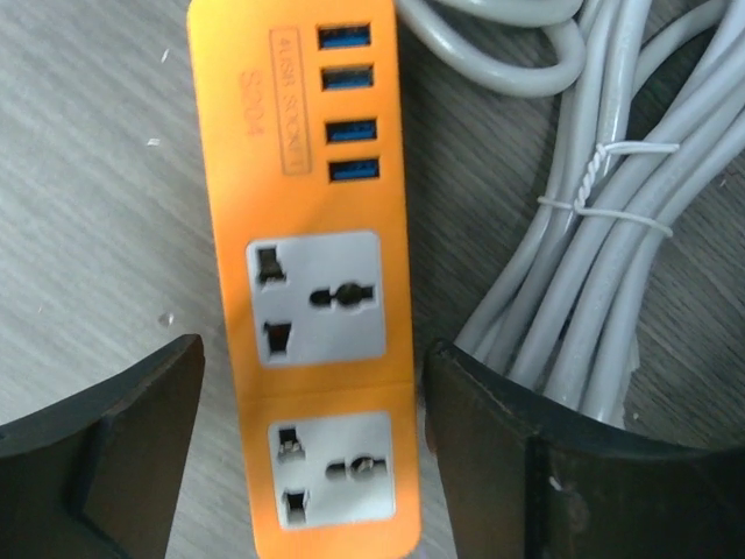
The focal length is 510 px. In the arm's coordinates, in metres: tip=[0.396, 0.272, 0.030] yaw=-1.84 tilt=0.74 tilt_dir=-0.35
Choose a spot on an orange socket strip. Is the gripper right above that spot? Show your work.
Orange socket strip: pixel (311, 118)
Where the gripper would land: (309, 346)
Offset right in the image ≈ -0.001 m
Offset up in the image ≈ 0.061 m
Image right, in the arm's axes = (cos(yaw), sin(yaw)) = (cos(-1.84), sin(-1.84)) = (-0.266, -0.964)
Image up, in the arm's axes = (-sin(yaw), cos(yaw)) = (0.964, -0.266)
Move = offset right × image right + offset up × image up = -0.001 × (-0.266, -0.964) + 0.061 × (0.964, -0.266) = (0.059, -0.015) m
New position = tip + move = (0.396, 0.272) + (0.059, -0.015) = (0.455, 0.257) m
Distance to move = √(0.059² + (-0.015)²) = 0.061 m
Lined up (within 0.02 m)? 0.061 ≥ 0.02, so no
